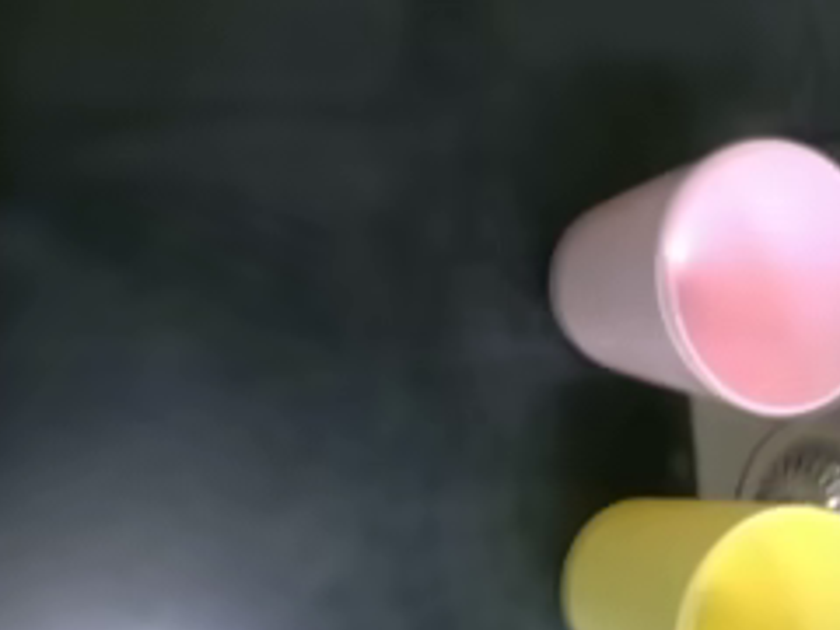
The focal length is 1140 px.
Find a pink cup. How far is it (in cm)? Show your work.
Location: (722, 267)
Edges: (691, 390), (766, 142)
Size in the image = √((766 − 691)² + (390 − 142)²) = 259 px
Actual size ≈ 7.1 cm
Distance = focal length × actual size ÷ size in the image = 1140 × 7.1 ÷ 259 = 31.3 cm
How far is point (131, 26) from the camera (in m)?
0.355
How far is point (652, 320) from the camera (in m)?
0.309
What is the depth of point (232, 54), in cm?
36.4
